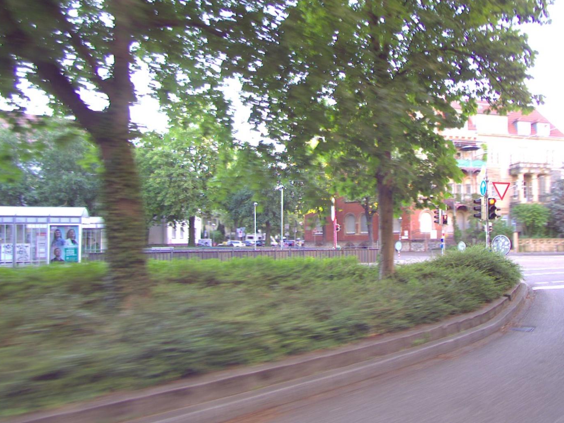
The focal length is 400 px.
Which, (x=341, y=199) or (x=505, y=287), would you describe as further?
(x=341, y=199)

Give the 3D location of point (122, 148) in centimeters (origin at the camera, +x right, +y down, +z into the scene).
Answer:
(-228, -87, 599)

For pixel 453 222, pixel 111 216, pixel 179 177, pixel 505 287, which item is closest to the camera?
pixel 111 216

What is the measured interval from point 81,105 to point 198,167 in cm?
3534

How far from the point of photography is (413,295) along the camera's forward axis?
267 inches

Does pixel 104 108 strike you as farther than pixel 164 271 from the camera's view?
No

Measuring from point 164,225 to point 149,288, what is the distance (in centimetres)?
5374

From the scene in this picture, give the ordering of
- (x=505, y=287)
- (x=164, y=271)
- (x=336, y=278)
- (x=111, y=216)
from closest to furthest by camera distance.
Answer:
(x=111, y=216) → (x=164, y=271) → (x=336, y=278) → (x=505, y=287)

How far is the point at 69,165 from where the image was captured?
44.2m

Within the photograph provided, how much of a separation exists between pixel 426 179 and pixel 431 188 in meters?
0.38

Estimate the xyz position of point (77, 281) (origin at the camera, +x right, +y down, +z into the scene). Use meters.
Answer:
(-3.40, 1.13, 6.89)

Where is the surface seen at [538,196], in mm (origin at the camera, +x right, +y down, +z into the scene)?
(32656, -1855, 49480)

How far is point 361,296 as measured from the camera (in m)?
6.66

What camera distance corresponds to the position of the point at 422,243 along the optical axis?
43.8m

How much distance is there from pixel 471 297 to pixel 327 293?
10.4ft

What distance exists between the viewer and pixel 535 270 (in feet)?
54.2

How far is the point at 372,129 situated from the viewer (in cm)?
679

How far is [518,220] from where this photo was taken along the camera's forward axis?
46.5 metres

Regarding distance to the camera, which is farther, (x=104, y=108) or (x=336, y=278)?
(x=336, y=278)

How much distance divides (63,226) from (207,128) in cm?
1086

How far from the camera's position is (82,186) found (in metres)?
42.9

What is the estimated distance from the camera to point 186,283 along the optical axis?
7.31 meters

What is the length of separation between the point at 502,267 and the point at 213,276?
780 centimetres
